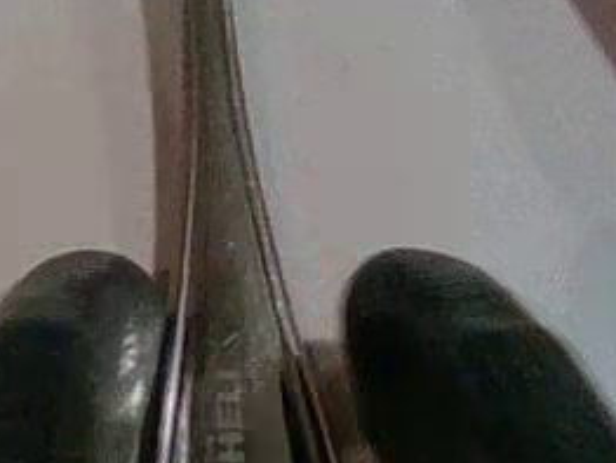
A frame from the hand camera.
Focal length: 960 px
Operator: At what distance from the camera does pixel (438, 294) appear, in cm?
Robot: Around 9.1 centimetres.
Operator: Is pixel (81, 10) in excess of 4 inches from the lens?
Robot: yep
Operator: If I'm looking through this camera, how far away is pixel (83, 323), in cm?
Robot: 8.7 centimetres.
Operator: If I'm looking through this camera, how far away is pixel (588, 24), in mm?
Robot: Somewhere near 143 millimetres.
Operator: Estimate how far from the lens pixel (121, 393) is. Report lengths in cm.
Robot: 9.7 centimetres.
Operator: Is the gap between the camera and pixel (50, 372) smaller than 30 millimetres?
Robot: nope
